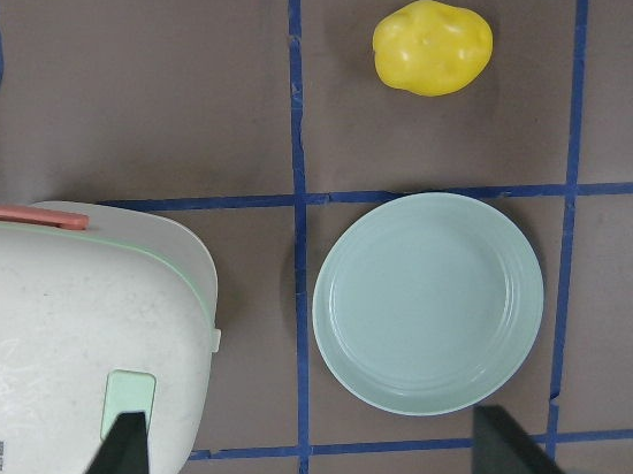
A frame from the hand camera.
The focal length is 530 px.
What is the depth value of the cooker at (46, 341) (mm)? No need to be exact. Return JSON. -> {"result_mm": 283}
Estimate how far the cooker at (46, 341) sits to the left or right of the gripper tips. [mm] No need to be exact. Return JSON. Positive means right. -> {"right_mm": -130}
